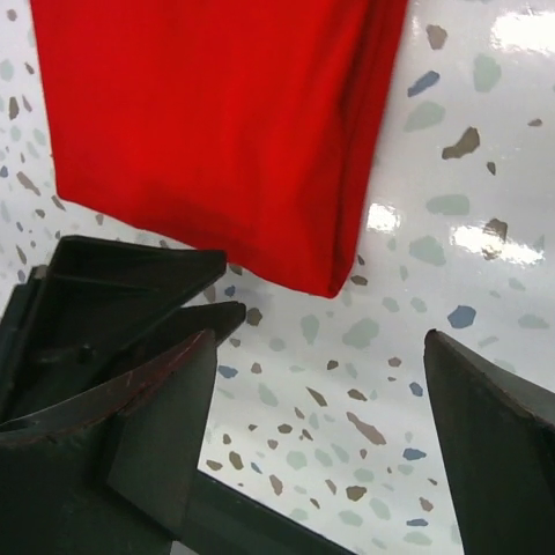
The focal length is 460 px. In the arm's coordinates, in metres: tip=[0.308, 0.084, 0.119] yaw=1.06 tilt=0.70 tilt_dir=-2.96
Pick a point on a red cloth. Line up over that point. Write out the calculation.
Red cloth: at (215, 124)
Going straight down, the gripper lands at: (419, 254)
Offset right in the image ≈ -0.123 m
Offset up in the image ≈ 0.065 m
Image right, in the arm's axes = (cos(yaw), sin(yaw)) = (cos(1.06), sin(1.06)) = (0.489, 0.872)
Image up, in the arm's axes = (-sin(yaw), cos(yaw)) = (-0.872, 0.489)
Move = offset right × image right + offset up × image up = -0.123 × (0.489, 0.872) + 0.065 × (-0.872, 0.489) = (-0.117, -0.075) m
New position = tip + move = (0.308, 0.084) + (-0.117, -0.075) = (0.191, 0.009) m
Length of the move = √((-0.117)² + (-0.075)²) = 0.139 m
Lined up to begin with (within 0.02 m)? 0.139 ≥ 0.02, so no
